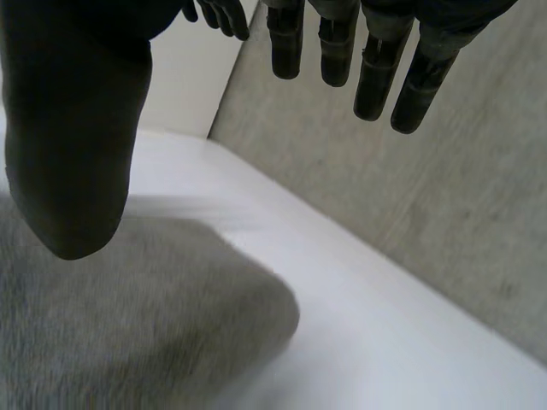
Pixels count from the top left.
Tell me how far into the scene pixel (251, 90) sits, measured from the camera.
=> 87.5 centimeters.
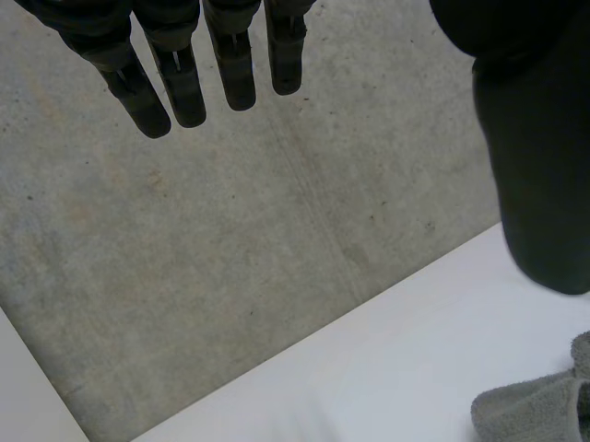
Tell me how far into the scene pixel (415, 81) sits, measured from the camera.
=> 75.3 centimeters.
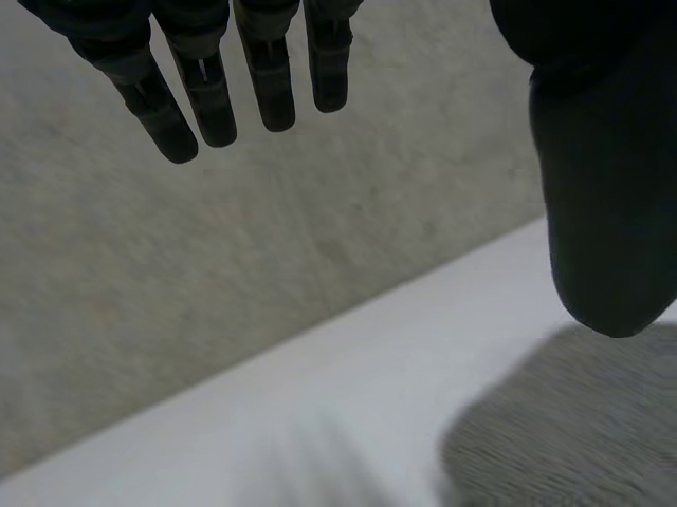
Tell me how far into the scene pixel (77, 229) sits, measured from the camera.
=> 54.4 centimeters.
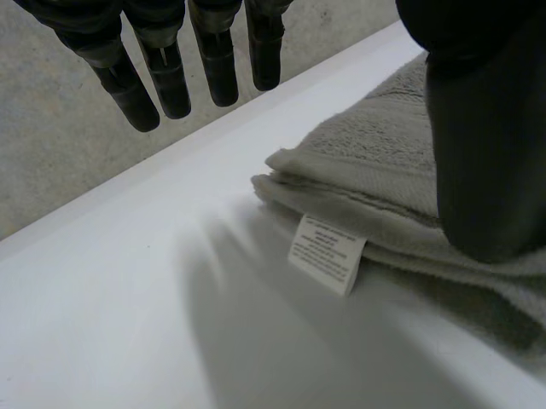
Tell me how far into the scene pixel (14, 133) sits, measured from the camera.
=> 52.1 centimeters.
